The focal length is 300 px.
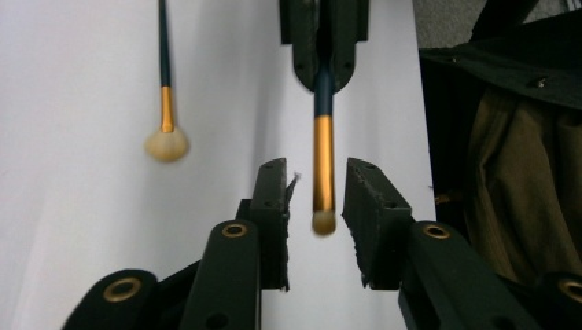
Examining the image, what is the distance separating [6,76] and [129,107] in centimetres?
10.4

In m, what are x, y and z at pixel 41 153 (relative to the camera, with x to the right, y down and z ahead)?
(-0.180, -0.009, 0.213)

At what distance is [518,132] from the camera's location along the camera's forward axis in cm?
27.5

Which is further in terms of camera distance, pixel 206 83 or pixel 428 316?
pixel 206 83

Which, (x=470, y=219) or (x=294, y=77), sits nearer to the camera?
(x=294, y=77)

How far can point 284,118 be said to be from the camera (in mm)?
217

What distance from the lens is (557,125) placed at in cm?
26.6

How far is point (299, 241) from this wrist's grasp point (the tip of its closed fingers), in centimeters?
9.3

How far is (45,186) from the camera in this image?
20.7cm

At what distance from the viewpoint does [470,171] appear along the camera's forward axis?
0.30m

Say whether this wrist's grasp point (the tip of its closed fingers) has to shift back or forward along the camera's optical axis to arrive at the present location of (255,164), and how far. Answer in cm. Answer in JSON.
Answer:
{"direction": "forward", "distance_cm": 9.6}

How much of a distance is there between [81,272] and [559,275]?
237 millimetres

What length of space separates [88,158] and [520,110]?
1.242 feet

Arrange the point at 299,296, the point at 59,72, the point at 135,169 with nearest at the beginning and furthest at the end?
the point at 299,296 < the point at 135,169 < the point at 59,72

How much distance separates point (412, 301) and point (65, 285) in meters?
0.22

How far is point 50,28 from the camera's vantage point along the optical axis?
9.46 inches

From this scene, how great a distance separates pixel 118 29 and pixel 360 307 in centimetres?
27.5

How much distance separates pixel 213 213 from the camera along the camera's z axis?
0.20 meters

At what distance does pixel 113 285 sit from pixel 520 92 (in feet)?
1.16

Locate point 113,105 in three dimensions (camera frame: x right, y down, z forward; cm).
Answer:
(-13.4, -4.5, 22.2)

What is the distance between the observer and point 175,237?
19.7 cm

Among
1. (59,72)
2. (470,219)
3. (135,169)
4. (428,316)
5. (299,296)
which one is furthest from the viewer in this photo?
(470,219)

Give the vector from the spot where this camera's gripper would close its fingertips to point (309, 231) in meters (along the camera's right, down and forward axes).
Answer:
(0.002, 0.037, 0.084)

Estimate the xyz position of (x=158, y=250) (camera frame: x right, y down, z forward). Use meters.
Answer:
(-0.088, 0.056, 0.195)

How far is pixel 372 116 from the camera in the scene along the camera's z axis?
8.54 inches

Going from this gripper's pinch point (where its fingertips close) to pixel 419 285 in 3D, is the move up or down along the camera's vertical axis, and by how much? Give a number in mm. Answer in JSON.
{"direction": "down", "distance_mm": 21}

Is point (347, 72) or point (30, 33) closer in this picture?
point (347, 72)
